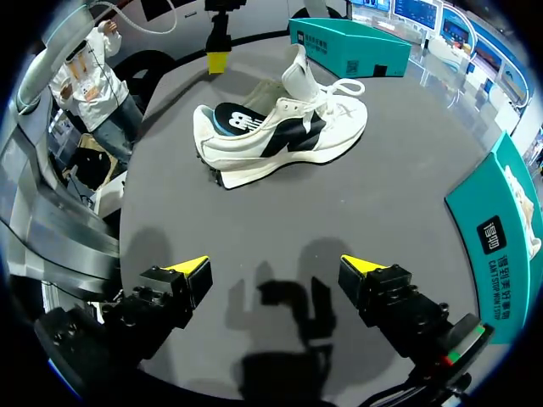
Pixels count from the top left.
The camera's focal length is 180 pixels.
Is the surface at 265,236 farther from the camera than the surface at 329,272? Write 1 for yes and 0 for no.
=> 1
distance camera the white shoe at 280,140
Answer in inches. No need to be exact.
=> 9 inches
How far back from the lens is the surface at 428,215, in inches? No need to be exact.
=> 8 inches
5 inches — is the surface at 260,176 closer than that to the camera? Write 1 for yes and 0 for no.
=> 0
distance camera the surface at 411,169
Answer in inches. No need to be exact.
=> 10 inches
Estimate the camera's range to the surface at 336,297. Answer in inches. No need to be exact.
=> 7 inches
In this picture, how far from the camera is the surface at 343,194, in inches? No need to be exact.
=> 10 inches
